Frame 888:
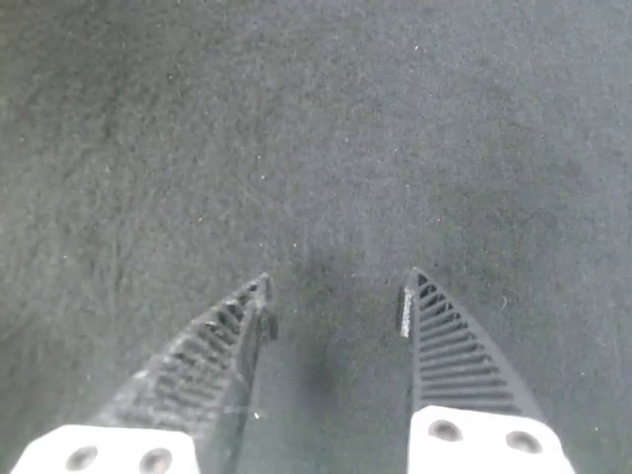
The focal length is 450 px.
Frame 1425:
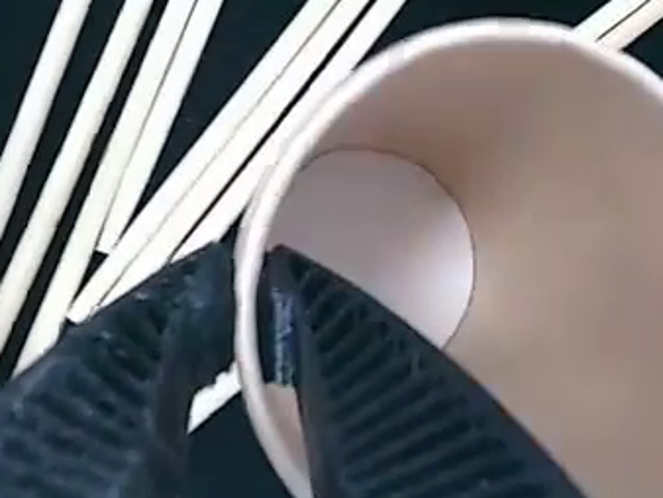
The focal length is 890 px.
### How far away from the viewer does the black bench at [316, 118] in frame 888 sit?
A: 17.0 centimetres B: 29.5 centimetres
A

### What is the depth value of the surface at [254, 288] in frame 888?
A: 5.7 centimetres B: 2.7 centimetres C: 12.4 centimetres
C

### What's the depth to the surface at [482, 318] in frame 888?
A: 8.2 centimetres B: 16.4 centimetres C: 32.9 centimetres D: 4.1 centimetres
B

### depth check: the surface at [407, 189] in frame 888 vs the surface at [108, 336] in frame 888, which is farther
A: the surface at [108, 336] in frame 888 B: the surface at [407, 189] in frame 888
B

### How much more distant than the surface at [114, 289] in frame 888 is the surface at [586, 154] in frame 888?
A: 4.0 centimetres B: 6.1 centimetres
A

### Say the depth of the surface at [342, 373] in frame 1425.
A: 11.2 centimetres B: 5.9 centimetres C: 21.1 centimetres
A

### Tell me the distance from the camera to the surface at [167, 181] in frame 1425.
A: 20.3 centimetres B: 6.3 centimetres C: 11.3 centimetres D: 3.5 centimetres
A

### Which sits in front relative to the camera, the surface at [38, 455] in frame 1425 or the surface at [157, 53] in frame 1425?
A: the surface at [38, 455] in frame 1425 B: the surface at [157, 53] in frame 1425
A

